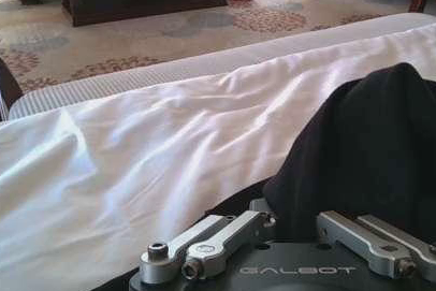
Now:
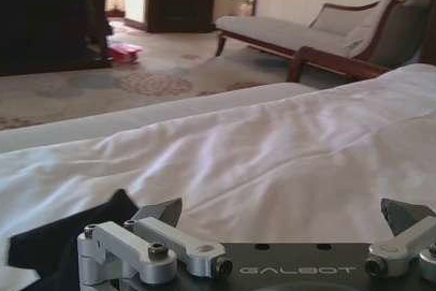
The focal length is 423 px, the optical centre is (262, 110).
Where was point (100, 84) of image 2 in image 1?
[217, 22]
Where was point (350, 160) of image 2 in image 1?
out of view
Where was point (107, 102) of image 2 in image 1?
[225, 40]
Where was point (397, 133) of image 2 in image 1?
out of view
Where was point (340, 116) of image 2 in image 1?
out of view
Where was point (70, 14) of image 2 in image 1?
out of view
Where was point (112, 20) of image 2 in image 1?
out of view
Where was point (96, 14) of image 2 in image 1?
out of view
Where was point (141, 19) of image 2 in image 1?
out of view
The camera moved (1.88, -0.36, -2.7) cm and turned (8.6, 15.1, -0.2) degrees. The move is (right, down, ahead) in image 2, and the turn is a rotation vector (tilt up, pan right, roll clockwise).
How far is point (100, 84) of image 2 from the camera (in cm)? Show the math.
Same point in image 1: (217, 22)
Lens distortion: small
Corrected for the turn = (217, 22) rotated by (-8.6, -15.1, 0.2) degrees = (100, 83)
Shift in y = 83 - 84 = -1 px, too small to triangulate
Depth ≈ 292.0 cm
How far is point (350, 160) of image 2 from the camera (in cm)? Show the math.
Same point in image 1: out of view, so can't triangulate
Depth ≈ 67.2 cm
